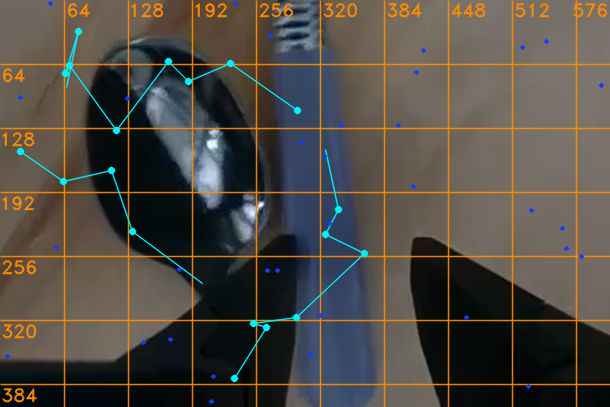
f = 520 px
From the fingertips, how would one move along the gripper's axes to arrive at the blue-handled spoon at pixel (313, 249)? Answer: Approximately 0.4 inches to the left, 0.1 inches up and 0.1 inches forward.
